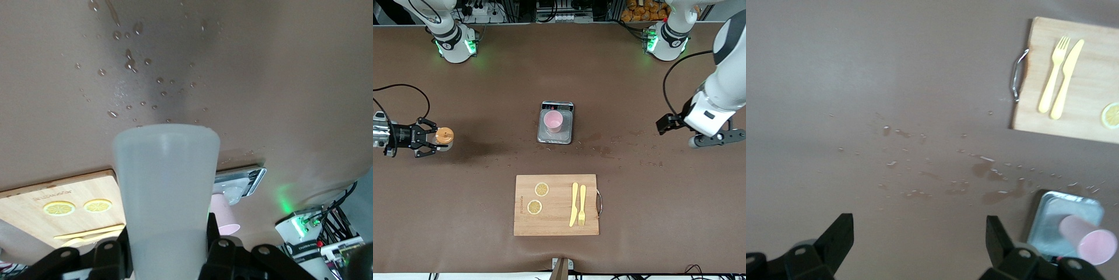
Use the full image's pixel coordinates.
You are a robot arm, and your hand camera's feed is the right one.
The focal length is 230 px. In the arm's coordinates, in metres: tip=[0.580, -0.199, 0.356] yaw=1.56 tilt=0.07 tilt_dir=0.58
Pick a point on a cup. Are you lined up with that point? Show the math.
Cup: at (1090, 237)
Where the gripper would land: (924, 147)
Gap right in the image ≈ 0.325 m
Gap up in the image ≈ -0.173 m
Image right, in the arm's axes = (cos(yaw), sin(yaw)) = (cos(1.56), sin(1.56)) = (0.011, 1.000)
Image up, in the arm's axes = (-sin(yaw), cos(yaw)) = (-1.000, 0.011)
Move = gap right * image right + gap up * image up = 0.325 * (0.011, 1.000) + (-0.173) * (-1.000, 0.011) = (0.177, 0.323) m
New position = tip + move = (0.580, -0.199) + (0.177, 0.323) = (0.757, 0.124) m
Length of the move = sqrt(0.177^2 + 0.323^2) = 0.368 m
Lined up (within 0.02 m)? 0.368 >= 0.02, so no
